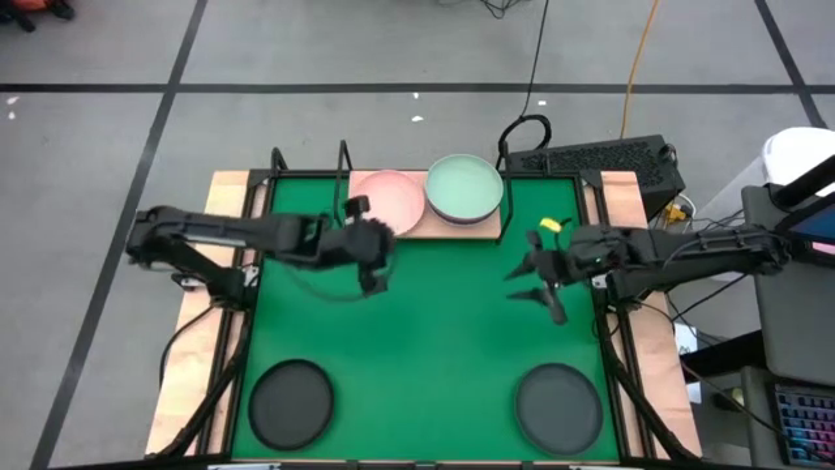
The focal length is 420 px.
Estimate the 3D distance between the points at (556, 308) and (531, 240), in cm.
13.3
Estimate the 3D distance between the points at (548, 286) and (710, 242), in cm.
27.4
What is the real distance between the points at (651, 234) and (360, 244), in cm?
48.9
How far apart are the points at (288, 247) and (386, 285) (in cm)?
20.6
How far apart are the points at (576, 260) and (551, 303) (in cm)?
8.8
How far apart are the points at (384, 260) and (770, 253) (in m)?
0.663
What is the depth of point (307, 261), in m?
0.633
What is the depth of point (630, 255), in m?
0.705
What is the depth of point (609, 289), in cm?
92.8
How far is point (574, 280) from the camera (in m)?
0.744
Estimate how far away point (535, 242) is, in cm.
77.8
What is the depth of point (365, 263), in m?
0.763
